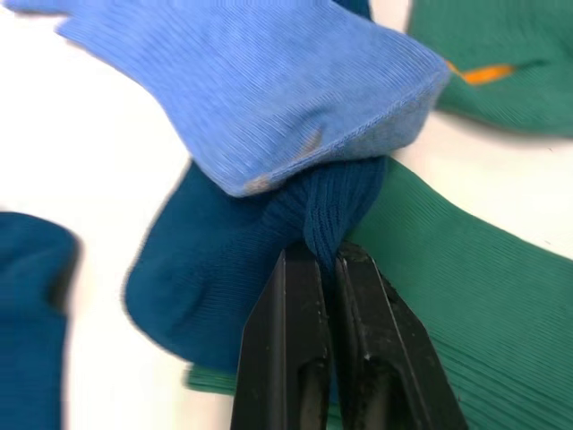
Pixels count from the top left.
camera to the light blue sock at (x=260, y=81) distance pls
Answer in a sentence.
The light blue sock at (x=260, y=81) is at a depth of 14.3 cm.
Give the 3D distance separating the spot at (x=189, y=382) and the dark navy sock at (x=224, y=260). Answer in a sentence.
The distance separating the spot at (x=189, y=382) and the dark navy sock at (x=224, y=260) is roughly 4.1 cm.
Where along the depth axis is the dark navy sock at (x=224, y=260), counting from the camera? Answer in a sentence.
The depth of the dark navy sock at (x=224, y=260) is 10.1 cm.
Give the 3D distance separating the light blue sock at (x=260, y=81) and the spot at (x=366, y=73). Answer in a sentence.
The 3D distance between the light blue sock at (x=260, y=81) and the spot at (x=366, y=73) comes to 4.3 cm.
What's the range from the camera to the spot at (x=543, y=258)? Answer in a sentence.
The depth at the spot at (x=543, y=258) is 11.3 cm.
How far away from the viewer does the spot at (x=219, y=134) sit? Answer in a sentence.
The distance between the camera and the spot at (x=219, y=134) comes out to 13.7 cm.
